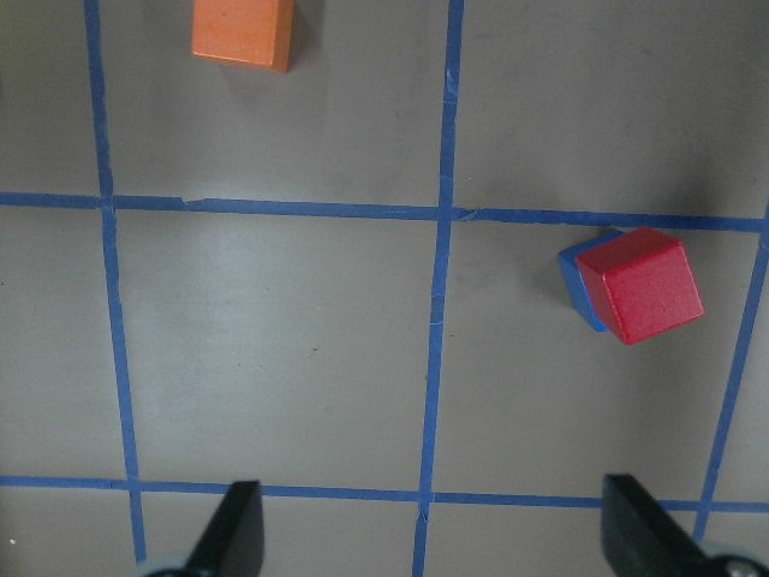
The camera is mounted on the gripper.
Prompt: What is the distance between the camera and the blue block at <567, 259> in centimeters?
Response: ~39.1 cm

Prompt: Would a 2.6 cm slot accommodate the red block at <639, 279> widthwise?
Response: no

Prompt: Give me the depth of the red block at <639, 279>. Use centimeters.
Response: ~31.8 cm

